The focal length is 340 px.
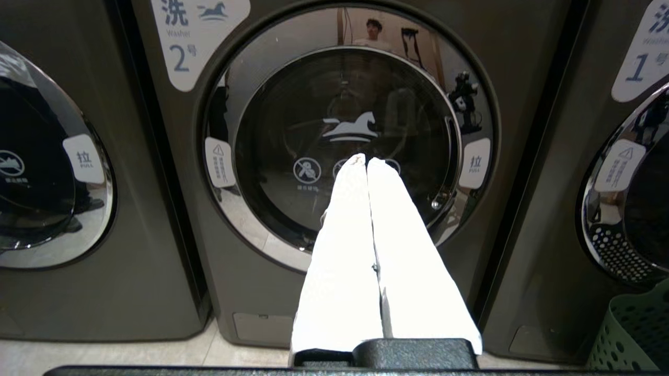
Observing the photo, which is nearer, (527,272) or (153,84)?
(153,84)

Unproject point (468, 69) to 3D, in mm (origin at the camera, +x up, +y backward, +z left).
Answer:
(194, -556, -211)

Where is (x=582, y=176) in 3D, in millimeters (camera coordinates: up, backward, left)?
(27, -632, -449)

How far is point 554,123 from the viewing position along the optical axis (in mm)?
615

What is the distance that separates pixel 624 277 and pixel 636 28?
501 millimetres

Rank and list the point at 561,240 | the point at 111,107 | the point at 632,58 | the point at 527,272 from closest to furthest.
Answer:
the point at 632,58, the point at 111,107, the point at 561,240, the point at 527,272

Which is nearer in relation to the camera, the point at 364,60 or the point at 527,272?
the point at 364,60

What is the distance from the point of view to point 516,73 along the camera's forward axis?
561mm

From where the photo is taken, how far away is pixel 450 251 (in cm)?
75.5

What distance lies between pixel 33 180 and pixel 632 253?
3.946 ft

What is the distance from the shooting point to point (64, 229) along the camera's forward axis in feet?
2.445

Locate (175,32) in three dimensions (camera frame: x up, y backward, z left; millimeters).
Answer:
(242, -530, 242)

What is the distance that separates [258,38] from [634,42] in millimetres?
554

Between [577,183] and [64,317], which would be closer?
[577,183]

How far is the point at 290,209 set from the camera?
2.324 feet

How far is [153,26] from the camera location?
1.736 ft

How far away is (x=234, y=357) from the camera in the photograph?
0.948 m

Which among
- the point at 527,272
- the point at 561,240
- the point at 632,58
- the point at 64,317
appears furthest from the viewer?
the point at 64,317

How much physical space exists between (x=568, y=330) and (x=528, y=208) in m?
0.388

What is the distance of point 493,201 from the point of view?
2.276ft

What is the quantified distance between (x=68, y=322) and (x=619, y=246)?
4.300 feet

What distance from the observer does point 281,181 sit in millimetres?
675

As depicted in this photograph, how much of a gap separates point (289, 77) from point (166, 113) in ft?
0.754
